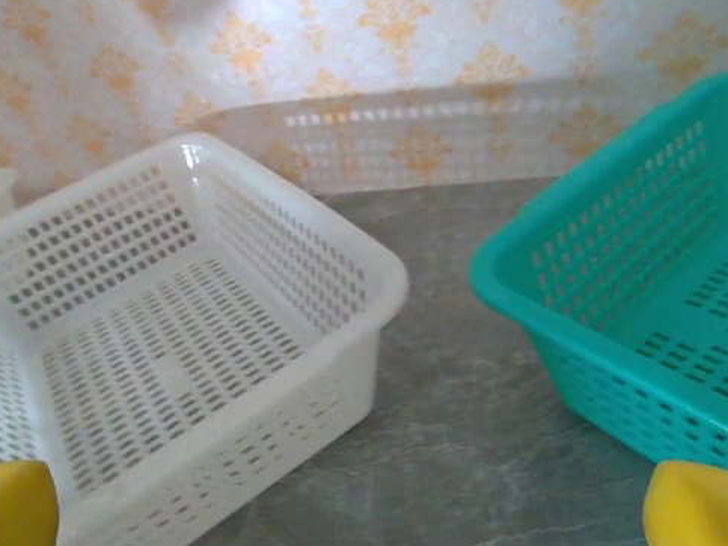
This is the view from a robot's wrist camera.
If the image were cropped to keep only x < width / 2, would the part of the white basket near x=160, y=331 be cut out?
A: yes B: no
B: no

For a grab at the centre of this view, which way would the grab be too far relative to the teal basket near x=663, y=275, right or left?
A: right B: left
B: left

